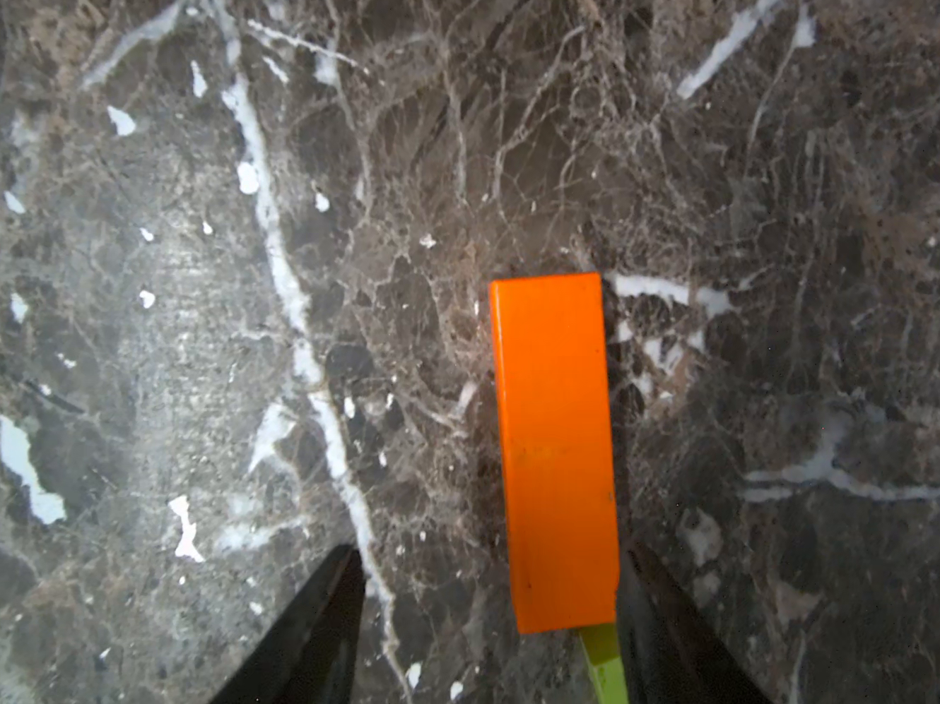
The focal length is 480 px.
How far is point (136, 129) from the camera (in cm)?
12.9
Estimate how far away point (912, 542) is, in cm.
14.9
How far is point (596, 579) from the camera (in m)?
0.128
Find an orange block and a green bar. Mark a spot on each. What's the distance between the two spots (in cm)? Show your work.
Orange block: at (545, 310), depth ≈ 13.0 cm
Green bar: at (597, 637), depth ≈ 13.8 cm
Difference across the image ≈ 9.0 cm
Depth difference = 13.8 - 13.0 = 0.8 cm
Straight-line distance = √(difference across the image² + depth difference²) = √(9.0² + 0.8²) = 9.0 cm
